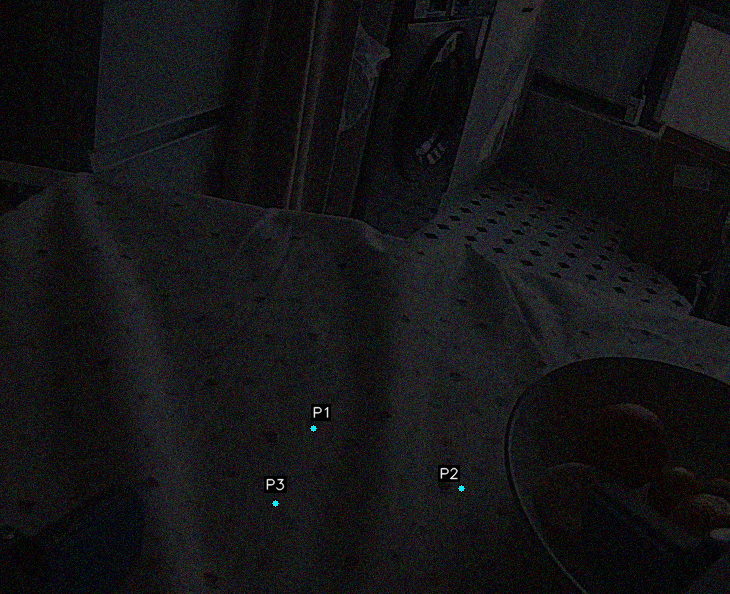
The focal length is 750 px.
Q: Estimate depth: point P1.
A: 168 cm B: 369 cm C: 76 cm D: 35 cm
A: D
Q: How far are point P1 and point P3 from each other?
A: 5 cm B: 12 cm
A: A
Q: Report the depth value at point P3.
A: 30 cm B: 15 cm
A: A
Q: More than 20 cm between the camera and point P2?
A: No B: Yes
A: B
